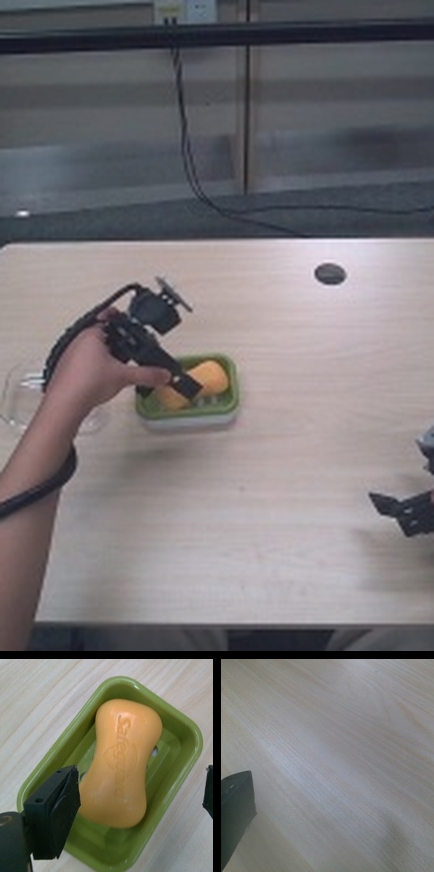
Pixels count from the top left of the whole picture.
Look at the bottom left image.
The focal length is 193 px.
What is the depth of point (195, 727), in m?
0.145
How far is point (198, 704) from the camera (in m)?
0.189
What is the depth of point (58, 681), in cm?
17.3
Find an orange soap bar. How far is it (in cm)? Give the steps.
Position in the image: (123, 763)
Endpoints: (107, 825), (132, 701)
Size in the image = sqrt((132 - 107)**2 + (825 - 701)**2) = 126 px
Physical size ~ 8.8 cm
Depth = focal length * physical size / size in the image = 193 * 8.8 / 126 = 13.5 cm
